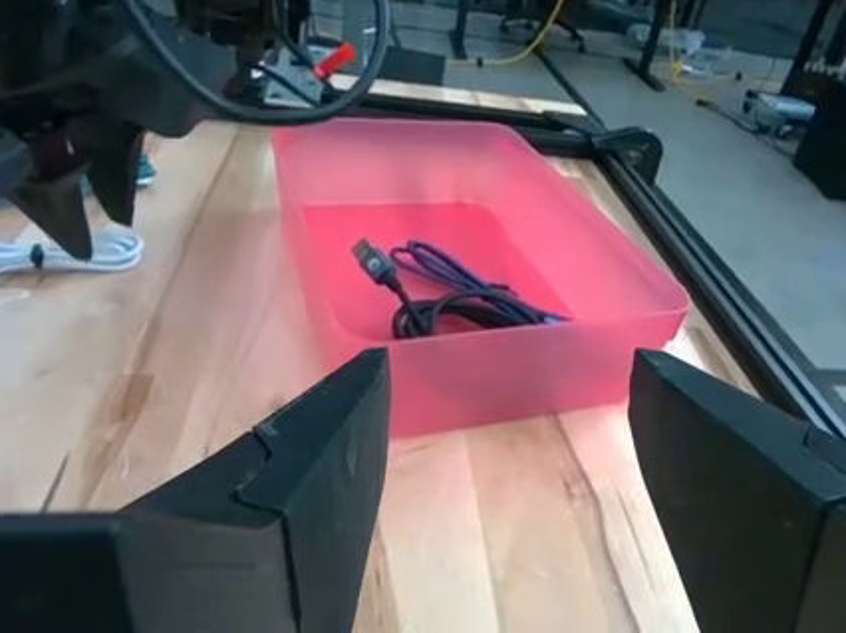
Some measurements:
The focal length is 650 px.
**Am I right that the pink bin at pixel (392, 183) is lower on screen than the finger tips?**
no

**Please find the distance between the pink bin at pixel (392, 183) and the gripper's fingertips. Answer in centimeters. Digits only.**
41.7

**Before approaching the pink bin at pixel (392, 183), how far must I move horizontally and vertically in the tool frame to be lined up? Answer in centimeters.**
6.7 left and 5.5 down

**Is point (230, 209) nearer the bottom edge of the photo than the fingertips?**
no

